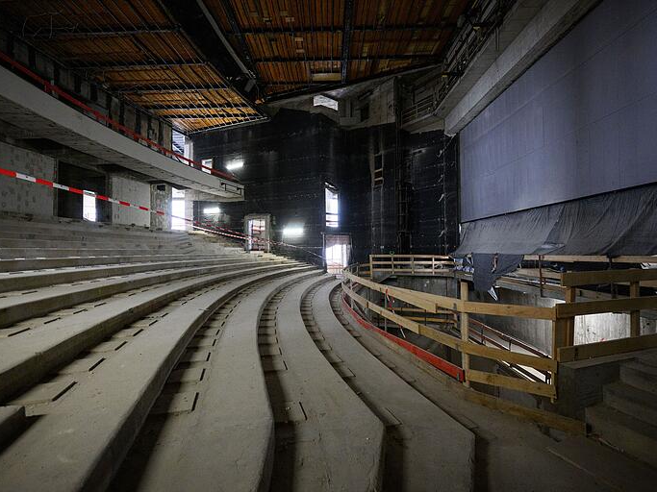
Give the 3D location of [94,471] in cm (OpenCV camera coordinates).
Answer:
(-97, 93, 110)

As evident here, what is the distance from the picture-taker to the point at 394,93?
47.8ft

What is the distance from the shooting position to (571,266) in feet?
25.8

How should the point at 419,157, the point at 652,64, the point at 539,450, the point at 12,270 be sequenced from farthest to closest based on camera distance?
1. the point at 419,157
2. the point at 652,64
3. the point at 12,270
4. the point at 539,450

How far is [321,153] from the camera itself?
15736mm

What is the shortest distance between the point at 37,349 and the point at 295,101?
16552 millimetres

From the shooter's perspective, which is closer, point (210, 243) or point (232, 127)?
point (210, 243)

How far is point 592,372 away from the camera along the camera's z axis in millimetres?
2487

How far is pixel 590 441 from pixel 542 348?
8.02 metres

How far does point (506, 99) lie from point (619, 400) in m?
10.4

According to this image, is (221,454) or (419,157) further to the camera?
(419,157)

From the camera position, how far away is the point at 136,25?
814 centimetres

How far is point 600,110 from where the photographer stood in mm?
6708

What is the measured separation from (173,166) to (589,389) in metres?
13.4

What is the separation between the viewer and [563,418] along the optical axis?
2390mm

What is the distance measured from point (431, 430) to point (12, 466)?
2356mm

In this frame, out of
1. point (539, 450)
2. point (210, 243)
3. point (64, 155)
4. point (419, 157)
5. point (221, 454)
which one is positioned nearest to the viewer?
point (221, 454)

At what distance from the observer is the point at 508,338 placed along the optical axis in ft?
27.0

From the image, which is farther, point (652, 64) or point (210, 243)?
point (210, 243)

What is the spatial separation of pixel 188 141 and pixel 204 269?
1430 cm

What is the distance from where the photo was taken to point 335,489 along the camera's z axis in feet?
4.70

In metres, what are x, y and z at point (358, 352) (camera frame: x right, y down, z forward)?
(0.38, 1.41, 3.66)

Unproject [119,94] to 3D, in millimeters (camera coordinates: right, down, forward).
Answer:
(-9090, -6572, 11576)
